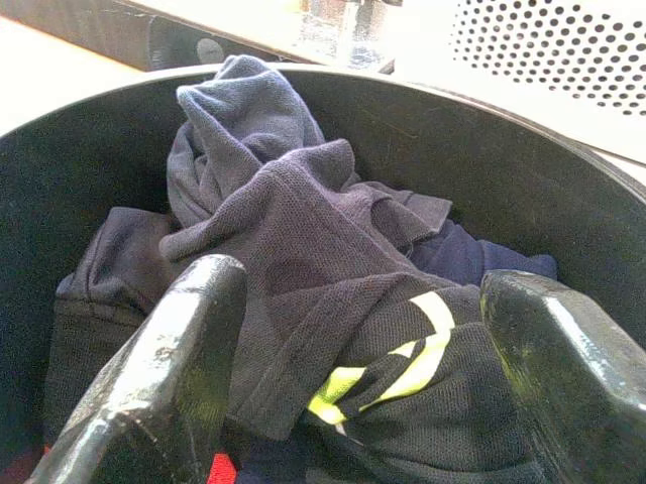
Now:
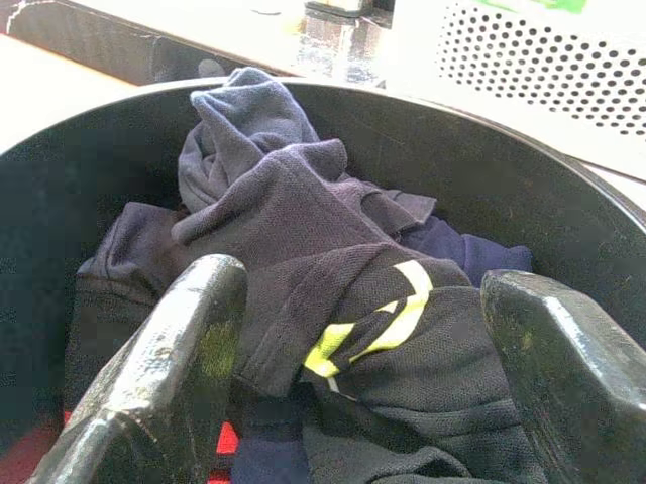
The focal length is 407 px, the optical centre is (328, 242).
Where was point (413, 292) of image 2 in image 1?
[432, 331]
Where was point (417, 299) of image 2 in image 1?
[437, 340]
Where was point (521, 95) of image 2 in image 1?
[542, 80]
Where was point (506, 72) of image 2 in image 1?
[526, 55]
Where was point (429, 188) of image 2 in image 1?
[444, 187]
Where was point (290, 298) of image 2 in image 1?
[291, 338]
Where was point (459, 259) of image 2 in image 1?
[477, 273]
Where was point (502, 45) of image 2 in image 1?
[523, 26]
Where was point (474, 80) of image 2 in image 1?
[491, 63]
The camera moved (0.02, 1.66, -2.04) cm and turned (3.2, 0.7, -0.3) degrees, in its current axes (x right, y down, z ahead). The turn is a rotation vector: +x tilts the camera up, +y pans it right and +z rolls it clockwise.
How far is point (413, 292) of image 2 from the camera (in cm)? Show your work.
Match in image 1: (432, 331)
Lens distortion: small
Corrected for the turn = (432, 331) rotated by (-3.2, -0.7, 0.3) degrees = (428, 355)
Shift in y = 355 − 292 = 63 px
Pixels from centre = 355 − 242 = 113 px
Depth = (focal length × move down − pixels from centre × move ahead) ÷ shift = (407 × 1.66 − 113 × (-2.04)) ÷ 63 = (675.62 − (-230.52)) ÷ 63 = 906.14 ÷ 63 = 14.4 cm
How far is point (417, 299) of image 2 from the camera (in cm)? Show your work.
Match in image 1: (437, 340)
Lens distortion: small
Corrected for the turn = (437, 340) rotated by (-3.2, -0.7, 0.3) degrees = (433, 365)
Shift in y = 365 − 299 = 66 px
Pixels from centre = 365 − 242 = 123 px
Depth = (focal length × move down − pixels from centre × move ahead) ÷ shift = (407 × 1.66 − 123 × (-2.04)) ÷ 66 = (675.62 − (-250.92)) ÷ 66 = 926.54 ÷ 66 = 14.0 cm
